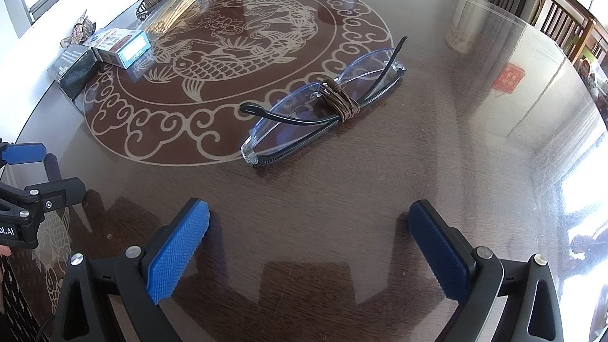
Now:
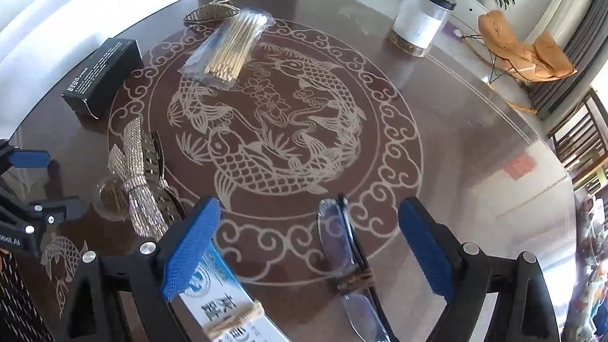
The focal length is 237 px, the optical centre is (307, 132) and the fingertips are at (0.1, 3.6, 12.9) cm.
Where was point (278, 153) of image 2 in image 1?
[239, 49]
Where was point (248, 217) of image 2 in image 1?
[220, 100]
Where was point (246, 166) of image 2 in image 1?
[211, 66]
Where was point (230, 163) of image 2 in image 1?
[195, 70]
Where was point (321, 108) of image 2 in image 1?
[271, 14]
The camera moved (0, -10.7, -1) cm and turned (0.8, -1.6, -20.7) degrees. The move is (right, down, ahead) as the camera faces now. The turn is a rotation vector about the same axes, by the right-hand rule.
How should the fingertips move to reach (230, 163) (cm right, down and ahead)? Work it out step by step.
Match in image 1: (195, 70)
Lens distortion: too large to triangulate
Estimated depth ≈ 19.5 cm
Right of the camera ≈ -6.7 cm
Down from the camera ≈ 2.7 cm
Offset = (right, down, depth) − fingertips = (-6.7, 2.7, 19.5) − (0.1, 3.6, 12.9) = (-6.8, -0.9, 6.6) cm
If I closed now, would that point be between the fingertips? no
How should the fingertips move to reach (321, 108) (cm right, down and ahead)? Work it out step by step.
Match in image 1: (271, 14)
Lens distortion: too large to triangulate
Estimated depth ≈ 25.1 cm
Right of the camera = (x − centre x) × depth ÷ focal length = (321 − 307) × 25.1 ÷ 237 = 1.5 cm
Down from the camera = (y − centre y) × depth ÷ focal length = (108 − 132) × 25.1 ÷ 237 = -2.5 cm
Offset = (right, down, depth) − fingertips = (1.5, -2.5, 25.1) − (0.1, 3.6, 12.9) = (1.4, -6.1, 12.2) cm
If I closed now, would that point be between the fingertips? no
